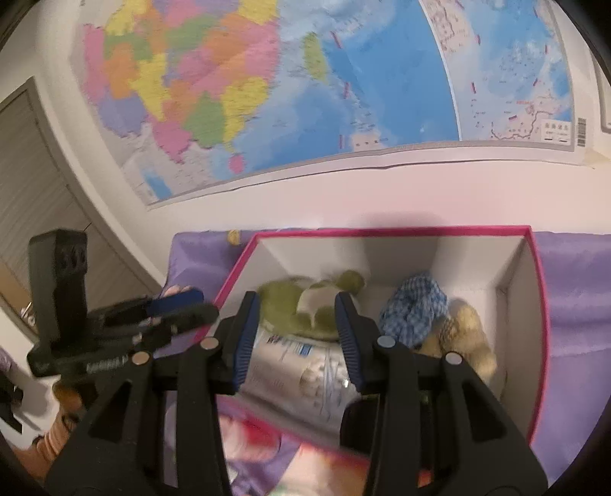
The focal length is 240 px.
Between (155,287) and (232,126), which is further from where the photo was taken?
(155,287)

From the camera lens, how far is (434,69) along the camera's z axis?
0.407 ft

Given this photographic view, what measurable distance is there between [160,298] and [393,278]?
0.238 m

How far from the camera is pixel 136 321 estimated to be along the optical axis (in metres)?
0.178

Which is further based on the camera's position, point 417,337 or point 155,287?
point 155,287

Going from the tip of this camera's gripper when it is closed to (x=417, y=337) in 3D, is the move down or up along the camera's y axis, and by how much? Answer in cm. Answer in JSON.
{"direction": "down", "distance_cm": 4.4}

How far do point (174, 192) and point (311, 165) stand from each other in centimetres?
35.6

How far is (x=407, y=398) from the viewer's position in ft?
0.161

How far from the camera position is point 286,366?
21.3 centimetres

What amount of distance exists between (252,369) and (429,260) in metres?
0.216

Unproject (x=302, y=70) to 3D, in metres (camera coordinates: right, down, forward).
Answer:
(0.006, -0.157, 0.177)

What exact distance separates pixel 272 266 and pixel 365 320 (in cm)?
21.2

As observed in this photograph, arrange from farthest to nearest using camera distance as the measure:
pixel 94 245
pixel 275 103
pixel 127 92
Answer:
pixel 94 245, pixel 127 92, pixel 275 103

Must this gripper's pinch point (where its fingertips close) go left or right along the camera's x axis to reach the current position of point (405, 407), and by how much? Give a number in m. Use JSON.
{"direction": "right", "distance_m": 0.028}

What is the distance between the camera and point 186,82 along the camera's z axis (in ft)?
0.780

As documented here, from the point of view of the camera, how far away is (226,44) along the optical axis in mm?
180

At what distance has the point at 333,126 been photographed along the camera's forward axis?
209 millimetres

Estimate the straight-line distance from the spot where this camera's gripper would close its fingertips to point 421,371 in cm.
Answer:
7.9

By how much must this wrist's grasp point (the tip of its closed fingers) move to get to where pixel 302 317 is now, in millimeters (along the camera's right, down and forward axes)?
(5, 39, 90)

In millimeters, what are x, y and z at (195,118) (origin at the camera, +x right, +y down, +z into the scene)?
(-144, -173, 280)

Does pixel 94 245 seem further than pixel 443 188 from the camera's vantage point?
Yes

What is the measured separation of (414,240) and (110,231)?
59.32 inches

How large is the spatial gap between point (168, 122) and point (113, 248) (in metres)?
1.209

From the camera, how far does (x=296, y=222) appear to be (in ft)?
1.129

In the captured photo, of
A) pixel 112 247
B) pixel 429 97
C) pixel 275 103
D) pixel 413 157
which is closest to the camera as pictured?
pixel 429 97

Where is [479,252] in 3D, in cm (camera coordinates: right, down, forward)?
(15.6, 1.1, 15.6)

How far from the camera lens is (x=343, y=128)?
0.206 m
